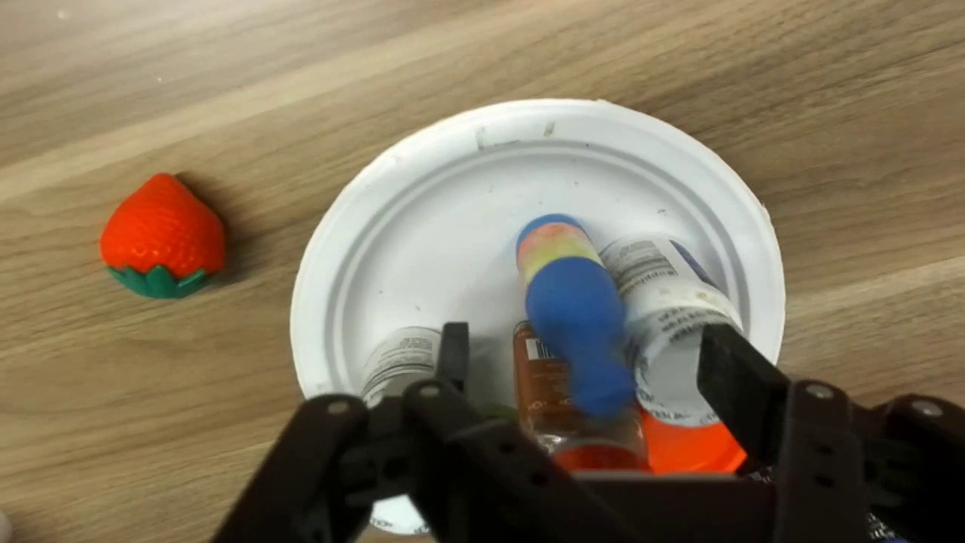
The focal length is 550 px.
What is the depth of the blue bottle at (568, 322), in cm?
18.1
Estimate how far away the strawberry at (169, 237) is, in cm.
20.1
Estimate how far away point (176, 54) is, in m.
0.216
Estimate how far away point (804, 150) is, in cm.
23.3
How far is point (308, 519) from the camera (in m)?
0.085
